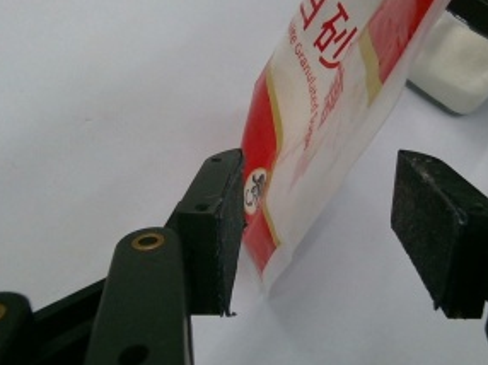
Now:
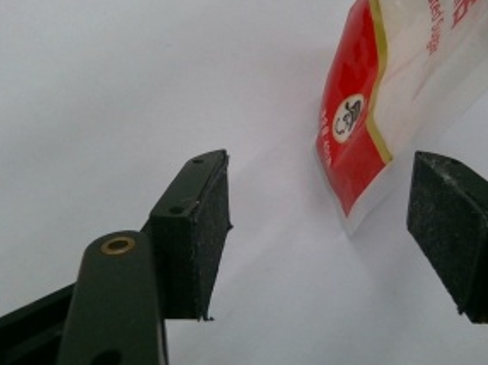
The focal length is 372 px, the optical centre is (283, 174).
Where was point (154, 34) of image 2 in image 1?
[71, 107]
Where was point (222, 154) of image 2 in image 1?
on the gripper
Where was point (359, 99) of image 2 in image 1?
[263, 173]
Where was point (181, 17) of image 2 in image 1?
[100, 87]
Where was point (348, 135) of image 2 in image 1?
[255, 208]
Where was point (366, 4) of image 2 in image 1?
[264, 87]
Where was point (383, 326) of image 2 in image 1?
out of view
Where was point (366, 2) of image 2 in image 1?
[263, 81]
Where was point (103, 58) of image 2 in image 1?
[17, 137]
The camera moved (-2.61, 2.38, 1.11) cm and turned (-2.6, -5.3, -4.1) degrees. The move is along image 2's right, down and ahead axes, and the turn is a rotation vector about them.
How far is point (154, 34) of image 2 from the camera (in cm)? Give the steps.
Match in image 1: (71, 107)
Lens distortion: small
Without the rotation = (71, 107) rotated by (2.6, 5.3, 4.1) degrees = (118, 80)
Disparity in y = 80 - 34 = 46 px
Pixels from centre = 80 - 174 = -94 px
Depth = (focal length · move down - pixels from centre · move ahead) / disparity = (372 · 2.38 - (-94) · 1.11) / 46 = (885.36 - (-104.34)) / 46 = 989.7 / 46 = 21.5 cm
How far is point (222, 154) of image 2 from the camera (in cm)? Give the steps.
Match in image 1: it moves with the camera, so can't triangulate
Depth by eye ≈ 11.0 cm
